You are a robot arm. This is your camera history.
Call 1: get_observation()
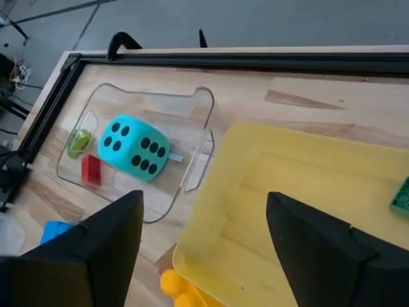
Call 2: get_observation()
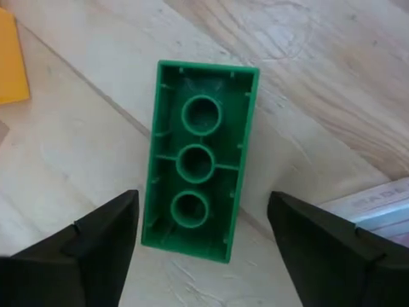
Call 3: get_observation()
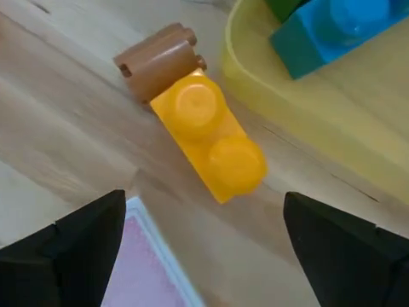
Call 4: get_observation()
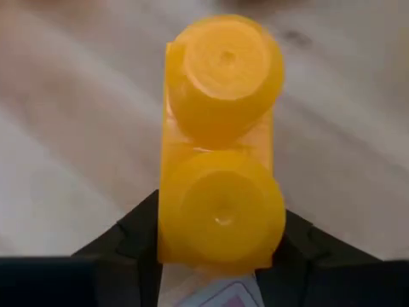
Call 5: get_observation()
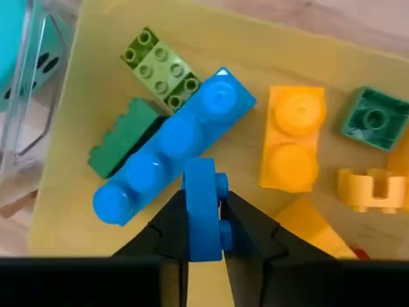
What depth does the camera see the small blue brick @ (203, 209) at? 8.6 cm
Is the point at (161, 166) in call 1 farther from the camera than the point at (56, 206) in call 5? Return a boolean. True
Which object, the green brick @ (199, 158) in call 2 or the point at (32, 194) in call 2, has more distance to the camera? The point at (32, 194) in call 2
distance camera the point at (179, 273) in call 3 17.7 cm
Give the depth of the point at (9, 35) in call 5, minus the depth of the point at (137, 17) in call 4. 2.5 cm
